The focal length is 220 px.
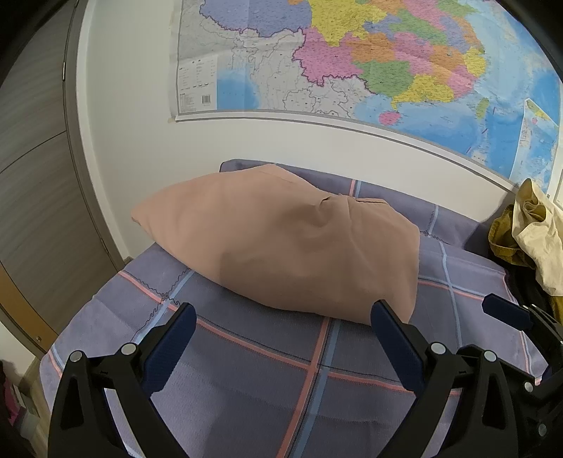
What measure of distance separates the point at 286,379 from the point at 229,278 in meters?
0.113

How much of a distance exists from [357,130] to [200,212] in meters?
0.290

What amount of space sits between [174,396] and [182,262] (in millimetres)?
155

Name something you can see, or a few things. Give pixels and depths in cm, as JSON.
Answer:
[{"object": "large wall map", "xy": [352, 60], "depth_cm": 24.9}, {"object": "folded pink garment", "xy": [281, 247], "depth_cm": 23.1}, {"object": "purple plaid bed", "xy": [246, 352], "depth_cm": 17.3}]

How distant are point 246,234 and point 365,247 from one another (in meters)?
0.135

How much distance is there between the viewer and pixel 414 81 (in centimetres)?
22.7

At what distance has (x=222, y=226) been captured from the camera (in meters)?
0.266

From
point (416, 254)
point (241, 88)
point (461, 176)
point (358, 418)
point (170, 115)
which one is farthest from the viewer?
point (170, 115)

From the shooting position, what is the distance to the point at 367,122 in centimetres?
30.7

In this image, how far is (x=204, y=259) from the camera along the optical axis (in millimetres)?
228

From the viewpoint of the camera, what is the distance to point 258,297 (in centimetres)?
20.3

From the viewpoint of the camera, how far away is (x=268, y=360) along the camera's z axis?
16.8 centimetres

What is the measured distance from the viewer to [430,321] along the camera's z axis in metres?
0.192

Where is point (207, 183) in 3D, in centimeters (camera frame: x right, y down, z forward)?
(-12.4, -9.4, 33.6)

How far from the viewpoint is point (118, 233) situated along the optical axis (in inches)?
39.95

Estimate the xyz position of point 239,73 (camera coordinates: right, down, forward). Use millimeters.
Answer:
(-85, -332, 332)

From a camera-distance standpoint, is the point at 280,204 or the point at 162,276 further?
the point at 280,204

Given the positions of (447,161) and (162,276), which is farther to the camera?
(447,161)
